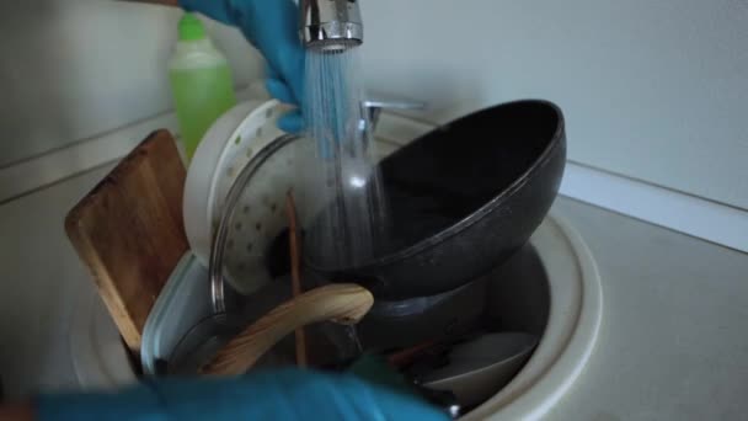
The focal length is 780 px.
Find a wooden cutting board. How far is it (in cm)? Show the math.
Position in the image: (134, 232)
Endpoints: (129, 347), (154, 133)
Span in pixels = sqrt((154 - 129)^2 + (347 - 133)^2) = 215 px
Physical span: about 19.9 cm
Distance = focal length * physical span / span in pixels = 780 * 19.9 / 215 = 72.2 cm
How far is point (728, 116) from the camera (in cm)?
77.6
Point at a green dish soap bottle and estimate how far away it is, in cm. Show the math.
Position in the image: (198, 83)
Endpoints: (191, 159), (193, 15)
Span in pixels = sqrt((193 - 191)^2 + (159 - 15)^2) = 144 px
Physical span: about 17.6 cm
Distance = focal length * physical span / span in pixels = 780 * 17.6 / 144 = 95.3 cm
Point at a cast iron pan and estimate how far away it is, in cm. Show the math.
Position in the image: (465, 198)
Endpoints: (367, 287), (559, 110)
Span in pixels = sqrt((559 - 367)^2 + (287 - 110)^2) = 261 px
Physical span: about 28.1 cm
Distance = focal length * physical span / span in pixels = 780 * 28.1 / 261 = 84.0 cm
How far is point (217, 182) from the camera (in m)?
0.782
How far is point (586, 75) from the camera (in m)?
0.856
